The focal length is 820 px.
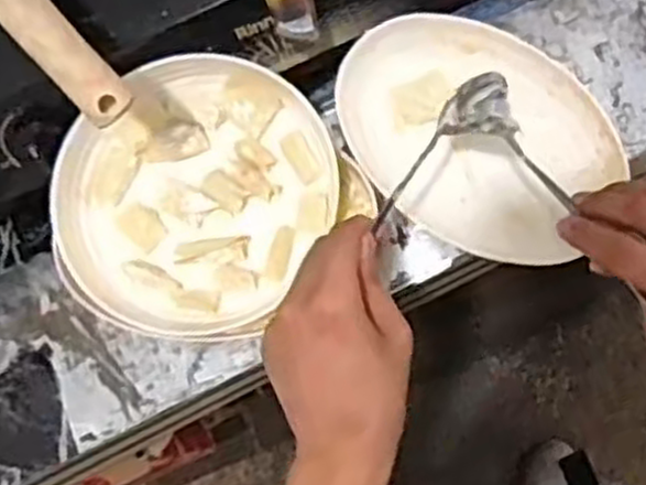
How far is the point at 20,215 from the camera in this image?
70.9 centimetres

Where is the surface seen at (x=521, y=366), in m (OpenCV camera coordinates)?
(0.339, 0.209, 1.384)

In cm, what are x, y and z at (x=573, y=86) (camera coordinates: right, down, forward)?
(18.8, -11.6, 58.6)

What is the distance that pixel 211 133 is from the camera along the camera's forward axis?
625 millimetres

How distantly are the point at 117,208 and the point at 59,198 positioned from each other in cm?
3.9

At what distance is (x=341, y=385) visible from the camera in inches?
17.00

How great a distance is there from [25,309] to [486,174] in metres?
0.37

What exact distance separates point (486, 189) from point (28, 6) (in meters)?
0.33

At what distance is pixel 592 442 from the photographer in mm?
1340

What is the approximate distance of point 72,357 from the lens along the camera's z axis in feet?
2.24

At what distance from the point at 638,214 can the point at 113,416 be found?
0.44m

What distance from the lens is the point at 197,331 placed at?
0.61m

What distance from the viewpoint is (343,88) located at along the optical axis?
0.63m

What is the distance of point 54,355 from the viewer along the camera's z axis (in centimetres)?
68.6

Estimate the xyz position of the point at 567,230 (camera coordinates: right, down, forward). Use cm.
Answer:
(12.6, -0.5, 40.9)

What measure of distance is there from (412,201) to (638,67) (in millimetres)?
213

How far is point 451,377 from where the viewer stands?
4.506 feet
